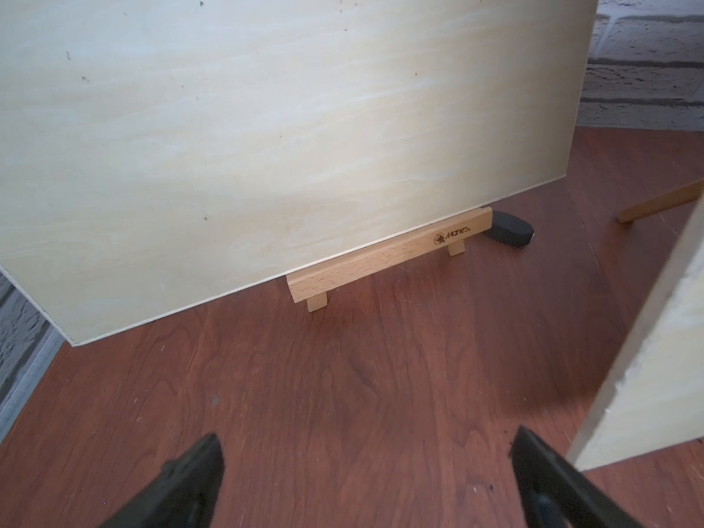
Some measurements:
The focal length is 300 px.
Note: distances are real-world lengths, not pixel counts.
Input: Between point 283,350 and point 617,472, how far is it?
Output: 274mm
Input: Which is the far one, point 151,503 or point 617,472?
Output: point 617,472
Input: What depth would a depth sensor at the camera report for point 283,350?
Output: 268mm
Input: Tell me by how much point 513,36 is farther from the camera than point 691,281.
Output: 123mm
Input: Please compute the straight-line distance between point 151,503 and point 183,87.
Output: 185mm
Input: i need the depth for point 455,202
Output: 270mm
